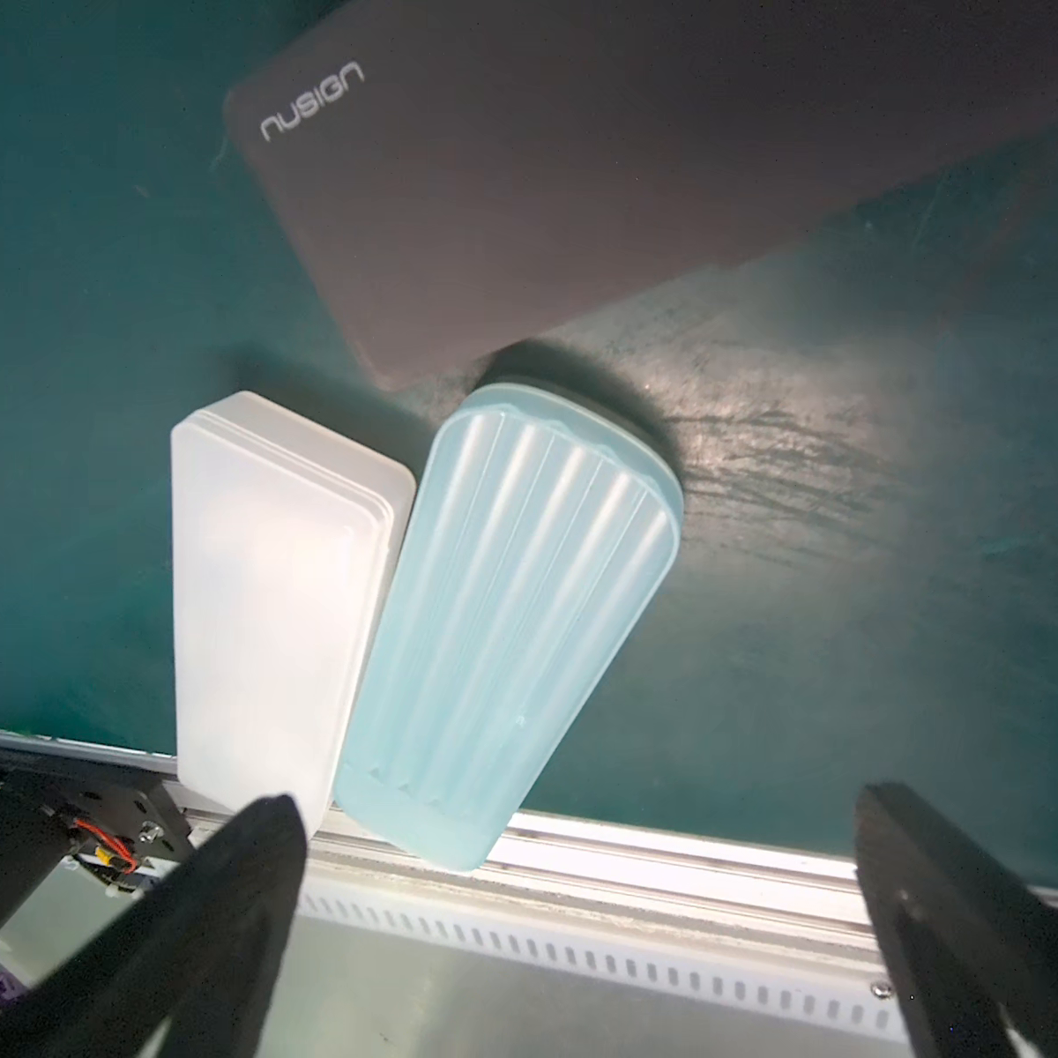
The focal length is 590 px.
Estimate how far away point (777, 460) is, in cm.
16.5
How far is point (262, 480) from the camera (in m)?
0.178
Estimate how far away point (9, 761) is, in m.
0.342
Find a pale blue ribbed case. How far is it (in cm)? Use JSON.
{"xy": [542, 538], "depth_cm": 17.1}
